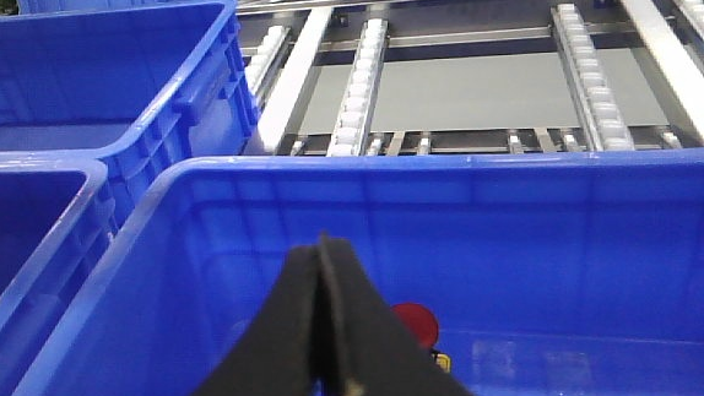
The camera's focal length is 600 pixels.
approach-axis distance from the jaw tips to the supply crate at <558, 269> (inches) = 9.5
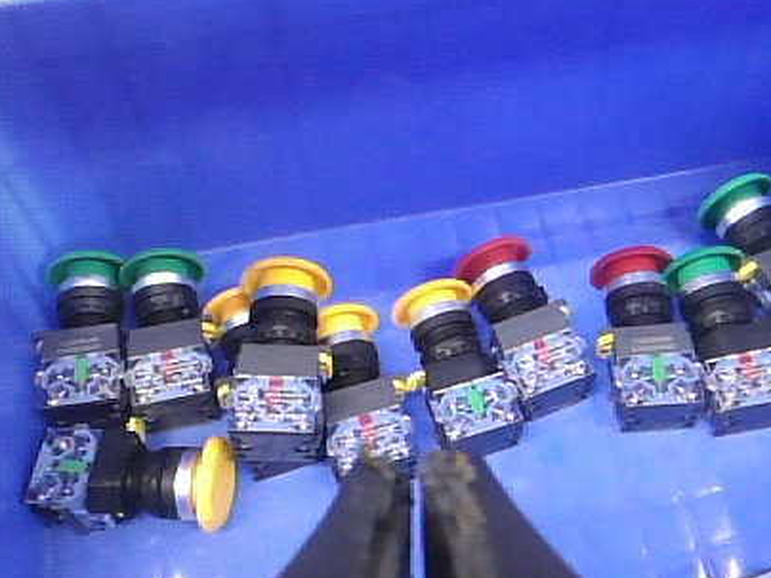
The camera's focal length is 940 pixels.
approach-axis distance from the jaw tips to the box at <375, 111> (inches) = 12.2
